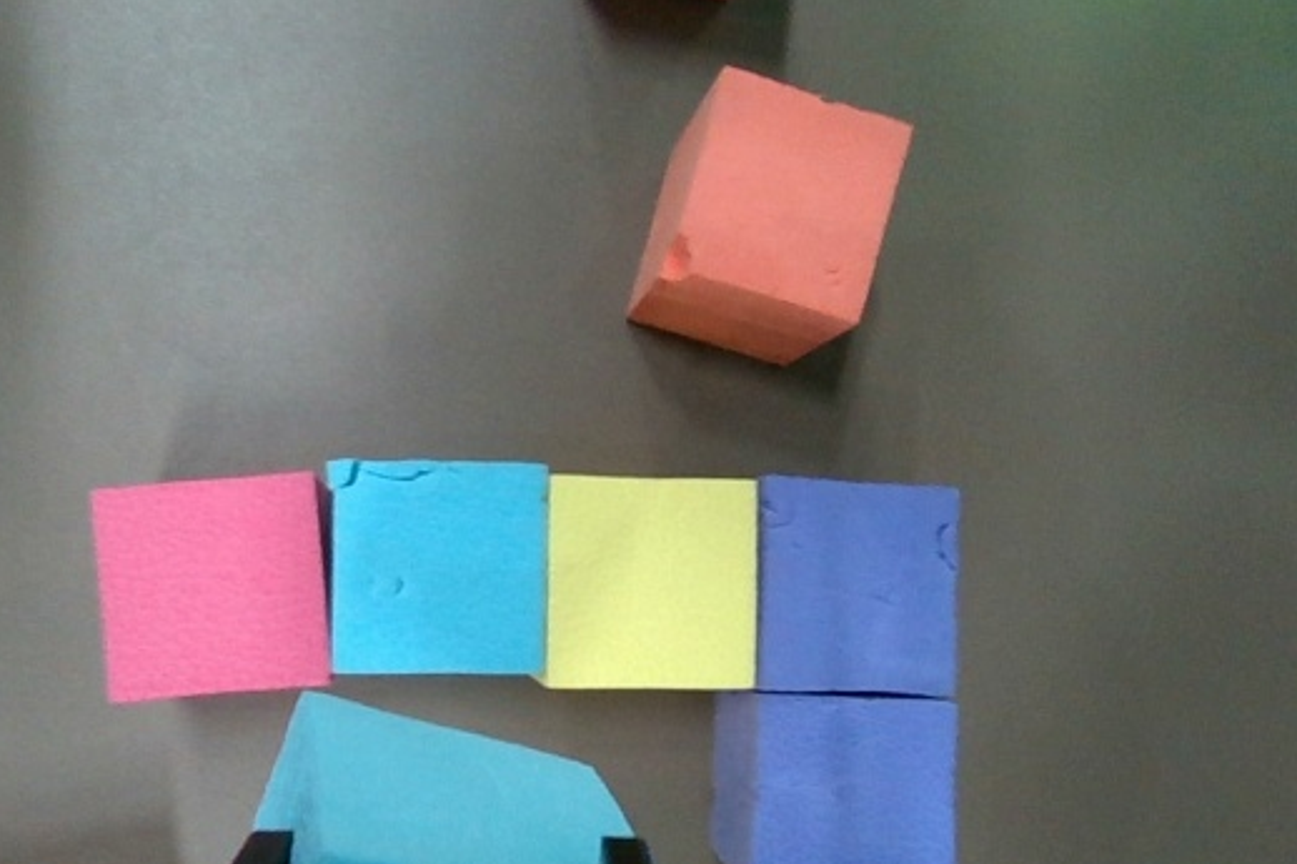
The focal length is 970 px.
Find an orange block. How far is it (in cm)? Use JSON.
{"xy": [779, 189], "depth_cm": 27.8}
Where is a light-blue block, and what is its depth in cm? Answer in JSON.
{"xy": [439, 542], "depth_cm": 26.6}
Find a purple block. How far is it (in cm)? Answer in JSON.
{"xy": [835, 785], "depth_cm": 27.7}
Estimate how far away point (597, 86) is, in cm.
33.4
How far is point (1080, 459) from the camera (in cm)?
34.9
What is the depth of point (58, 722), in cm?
31.6
